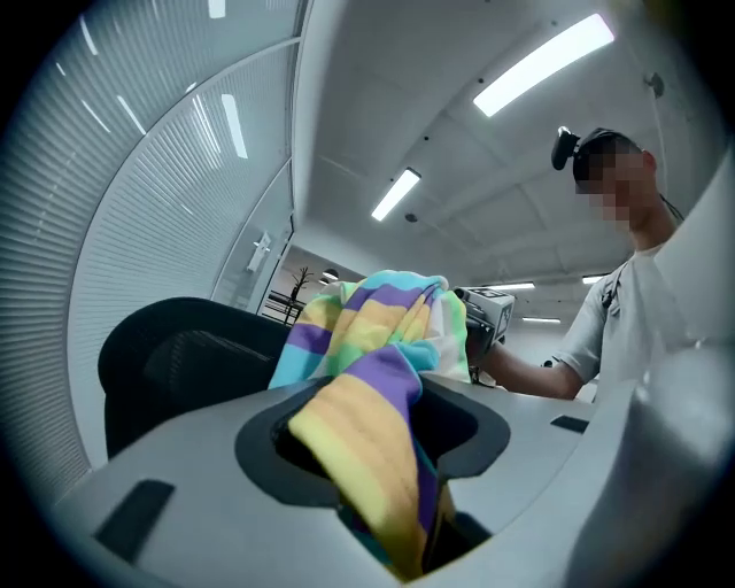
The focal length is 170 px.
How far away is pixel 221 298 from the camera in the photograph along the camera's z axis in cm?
127.1

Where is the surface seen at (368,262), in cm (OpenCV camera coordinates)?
(-2.9, -66.2, 391.2)

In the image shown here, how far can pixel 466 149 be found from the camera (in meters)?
1.779

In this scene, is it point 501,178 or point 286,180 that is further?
point 501,178

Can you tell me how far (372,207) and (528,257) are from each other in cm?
367.8

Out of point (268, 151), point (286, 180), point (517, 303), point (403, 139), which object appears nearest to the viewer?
point (268, 151)

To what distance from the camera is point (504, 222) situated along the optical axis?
2.618 metres

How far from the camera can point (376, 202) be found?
3326mm

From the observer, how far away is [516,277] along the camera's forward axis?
3.891 metres

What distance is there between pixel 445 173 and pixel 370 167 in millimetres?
1218

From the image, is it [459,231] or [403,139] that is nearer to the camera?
[403,139]

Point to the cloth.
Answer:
(373, 449)

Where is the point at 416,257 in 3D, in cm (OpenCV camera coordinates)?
(121.6, -87.3, 437.1)

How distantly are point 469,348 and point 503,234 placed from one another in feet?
12.836

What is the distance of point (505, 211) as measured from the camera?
240.7 centimetres

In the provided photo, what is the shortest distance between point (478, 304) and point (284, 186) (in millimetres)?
2114

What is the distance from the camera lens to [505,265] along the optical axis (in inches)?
146.81

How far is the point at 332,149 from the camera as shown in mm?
2347
